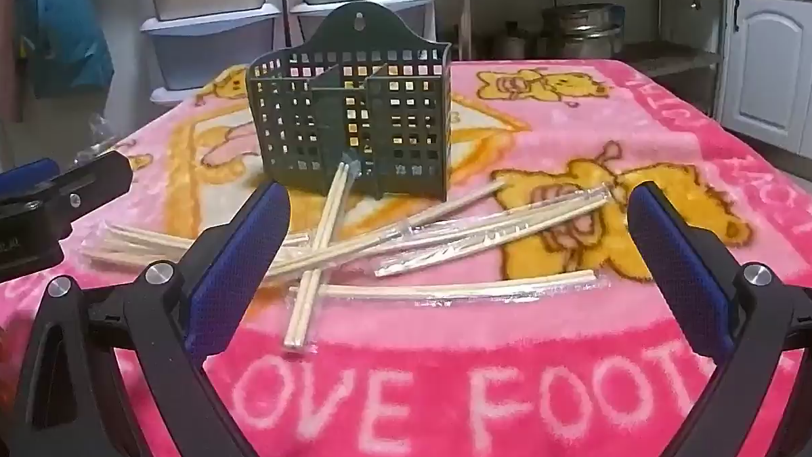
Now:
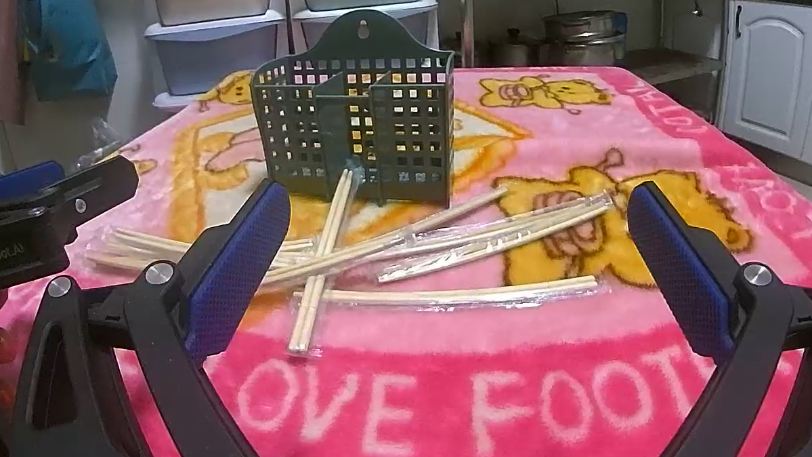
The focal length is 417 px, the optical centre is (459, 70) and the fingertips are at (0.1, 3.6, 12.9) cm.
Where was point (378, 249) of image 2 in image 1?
[375, 243]
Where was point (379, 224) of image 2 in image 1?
[376, 217]
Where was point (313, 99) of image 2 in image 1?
[309, 92]
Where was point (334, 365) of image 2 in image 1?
[330, 361]
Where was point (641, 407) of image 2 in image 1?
[641, 403]
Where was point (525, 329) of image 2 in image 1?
[523, 324]
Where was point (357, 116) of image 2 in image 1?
[354, 109]
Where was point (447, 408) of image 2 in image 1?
[445, 404]
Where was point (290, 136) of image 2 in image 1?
[286, 130]
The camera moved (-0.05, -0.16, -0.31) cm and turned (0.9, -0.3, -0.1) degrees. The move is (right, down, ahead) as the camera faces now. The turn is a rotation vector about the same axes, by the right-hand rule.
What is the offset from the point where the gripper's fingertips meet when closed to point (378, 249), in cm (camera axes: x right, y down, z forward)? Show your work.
In image 1: (375, 243)
Lens distortion: small
Corrected for the turn = (375, 243) rotated by (-0.9, 0.3, 0.1) degrees = (376, 250)
Parallax in x = 376 - 378 = -2 px, too small to triangulate
Estimated depth ≈ 26.5 cm
Right of the camera ≈ -5.6 cm
Down from the camera ≈ 12.3 cm
Offset = (right, down, depth) - fingertips = (-5.6, 12.3, 26.5) - (0.1, 3.6, 12.9) = (-5.7, 8.7, 13.6) cm
Would closing now pinch that exact spot? no
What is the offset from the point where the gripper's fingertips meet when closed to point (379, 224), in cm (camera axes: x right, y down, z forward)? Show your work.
In image 1: (376, 217)
Lens distortion: small
Corrected for the turn = (376, 217) rotated by (-0.9, 0.3, 0.1) degrees = (378, 224)
Parallax in x = 378 - 379 = -1 px, too small to triangulate
Estimated depth ≈ 31.5 cm
Right of the camera ≈ -6.4 cm
Down from the camera ≈ 12.3 cm
Offset = (right, down, depth) - fingertips = (-6.4, 12.3, 31.5) - (0.1, 3.6, 12.9) = (-6.5, 8.7, 18.6) cm
Would closing now pinch that exact spot? no
